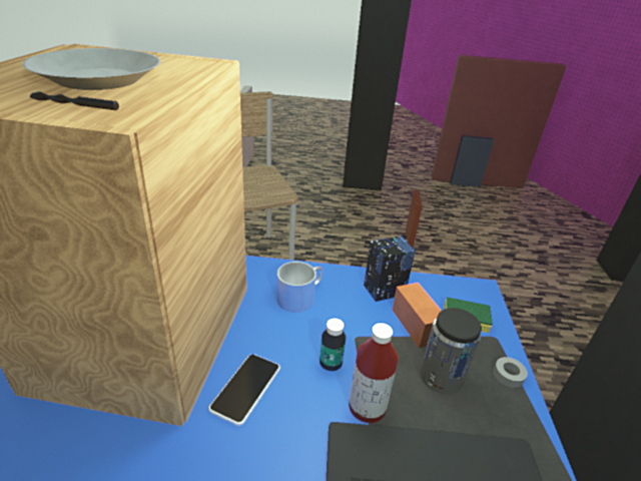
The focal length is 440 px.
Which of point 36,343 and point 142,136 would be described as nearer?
point 142,136

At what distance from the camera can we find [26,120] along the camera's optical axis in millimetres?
471

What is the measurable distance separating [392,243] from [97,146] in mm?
672

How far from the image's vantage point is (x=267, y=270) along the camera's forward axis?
3.613 ft

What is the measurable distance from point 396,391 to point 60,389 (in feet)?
1.900

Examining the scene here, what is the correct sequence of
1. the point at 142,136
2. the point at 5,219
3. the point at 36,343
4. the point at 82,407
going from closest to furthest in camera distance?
the point at 142,136
the point at 5,219
the point at 36,343
the point at 82,407

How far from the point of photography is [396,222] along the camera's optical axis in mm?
2884

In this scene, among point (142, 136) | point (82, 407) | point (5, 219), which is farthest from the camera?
point (82, 407)

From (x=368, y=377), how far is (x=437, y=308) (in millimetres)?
284

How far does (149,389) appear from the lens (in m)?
0.695

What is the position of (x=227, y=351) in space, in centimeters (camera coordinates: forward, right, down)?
(87.8, -18.3, 21.9)

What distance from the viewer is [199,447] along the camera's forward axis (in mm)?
710

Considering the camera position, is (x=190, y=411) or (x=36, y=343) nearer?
(x=36, y=343)

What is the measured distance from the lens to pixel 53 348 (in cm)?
67.6

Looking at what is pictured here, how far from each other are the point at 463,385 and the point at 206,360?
48.4cm

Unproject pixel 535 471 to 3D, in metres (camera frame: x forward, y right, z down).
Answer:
(0.700, 0.339, 0.365)

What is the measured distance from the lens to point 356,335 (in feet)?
3.073

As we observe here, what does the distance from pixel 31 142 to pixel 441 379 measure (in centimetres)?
71.6

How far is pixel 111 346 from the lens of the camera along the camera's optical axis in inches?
25.63

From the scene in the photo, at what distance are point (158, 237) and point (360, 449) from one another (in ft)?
1.506

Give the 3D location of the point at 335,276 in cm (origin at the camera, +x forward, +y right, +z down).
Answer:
(109.9, 3.6, 8.8)

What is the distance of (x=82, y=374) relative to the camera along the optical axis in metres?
0.701
